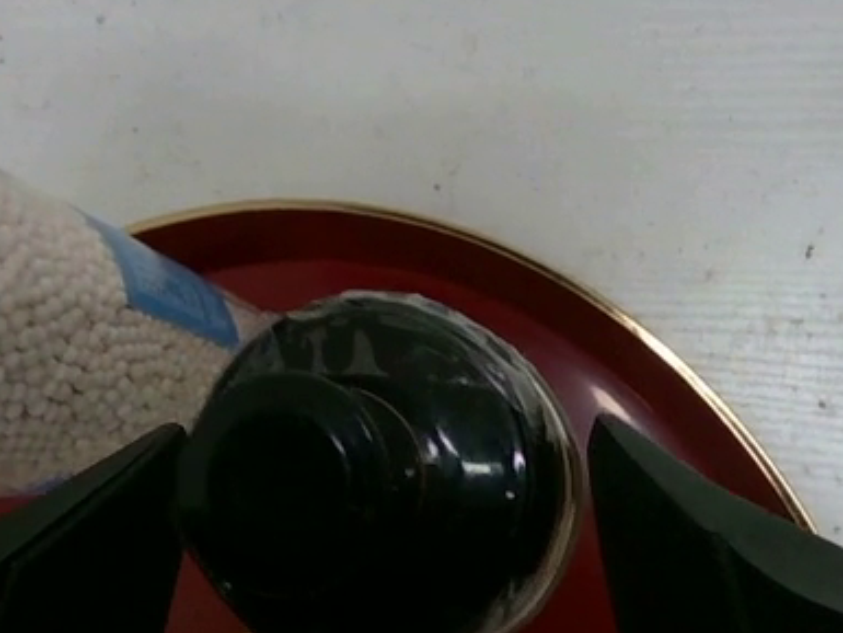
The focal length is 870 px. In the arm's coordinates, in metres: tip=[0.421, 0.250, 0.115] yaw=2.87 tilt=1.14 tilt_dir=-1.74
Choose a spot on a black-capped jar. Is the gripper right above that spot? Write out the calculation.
Black-capped jar: at (382, 478)
Where the gripper would land: (388, 439)
Gap right in the image ≈ 0.014 m
Gap up in the image ≈ -0.012 m
Image right, in the arm's axes = (cos(yaw), sin(yaw)) = (cos(2.87), sin(2.87)) = (-0.963, 0.268)
Image up, in the arm's axes = (-sin(yaw), cos(yaw)) = (-0.268, -0.963)
Move = gap right × image right + gap up × image up = 0.014 × (-0.963, 0.268) + (-0.012) × (-0.268, -0.963) = (-0.010, 0.015) m
Goal = tip + move = (0.421, 0.250) + (-0.010, 0.015) = (0.411, 0.265) m
Length of the move = √((-0.010)² + 0.015²) = 0.018 m
Lined up (within 0.02 m)? 0.018 < 0.02, so yes
